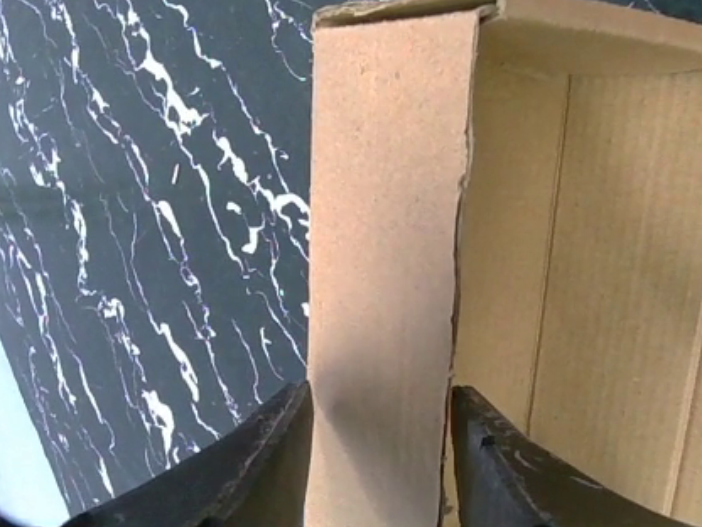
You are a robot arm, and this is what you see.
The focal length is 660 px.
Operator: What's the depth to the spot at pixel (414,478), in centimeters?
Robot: Estimated at 12.4 centimeters.
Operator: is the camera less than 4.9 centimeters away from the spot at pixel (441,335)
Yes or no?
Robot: No.
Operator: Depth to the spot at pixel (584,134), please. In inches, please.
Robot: About 7.5 inches.
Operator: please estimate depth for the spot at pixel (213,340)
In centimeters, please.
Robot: It's 35.8 centimeters away.
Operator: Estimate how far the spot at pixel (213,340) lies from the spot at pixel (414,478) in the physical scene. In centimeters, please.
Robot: About 24.9 centimeters apart.
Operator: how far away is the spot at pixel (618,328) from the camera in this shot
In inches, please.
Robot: Roughly 7.4 inches.
